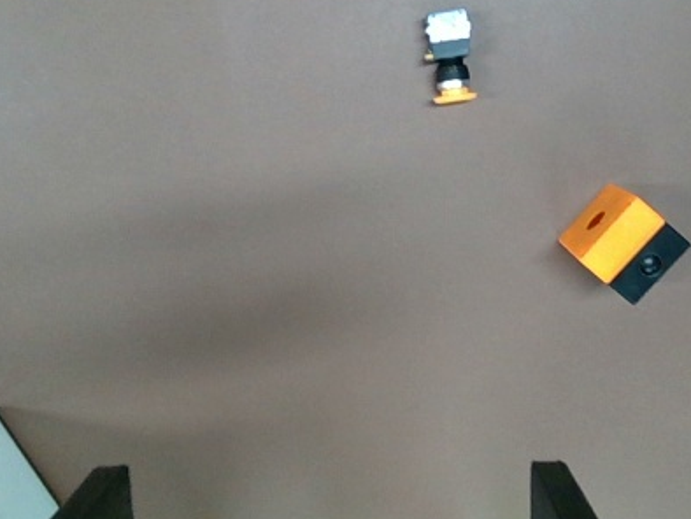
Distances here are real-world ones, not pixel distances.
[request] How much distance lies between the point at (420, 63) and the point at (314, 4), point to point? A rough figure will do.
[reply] Estimated: 11 centimeters.
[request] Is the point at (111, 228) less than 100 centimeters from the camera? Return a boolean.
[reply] True
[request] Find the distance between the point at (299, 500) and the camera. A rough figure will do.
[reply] Maybe 72 centimeters.
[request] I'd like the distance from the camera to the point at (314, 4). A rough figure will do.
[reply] I'd say 59 centimeters.
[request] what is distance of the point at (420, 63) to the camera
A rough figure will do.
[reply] Roughly 60 centimeters from the viewpoint.
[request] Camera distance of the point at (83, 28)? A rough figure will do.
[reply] That's 60 centimeters.
